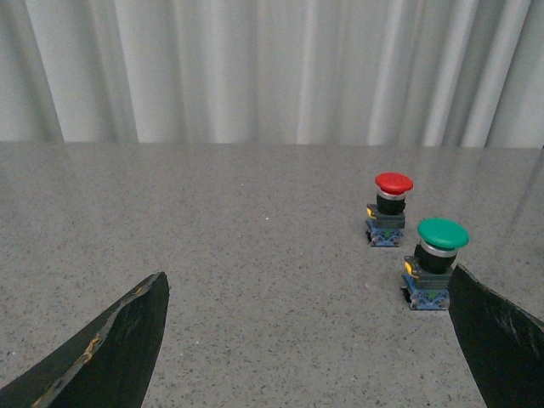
(1) How wide should I open the fingers to get around the red-capped push button at column 392, row 183?
Solution: 3.5 centimeters
(2) What's the range from the camera to the red-capped push button at column 392, row 183?
Solution: 33.8 centimeters
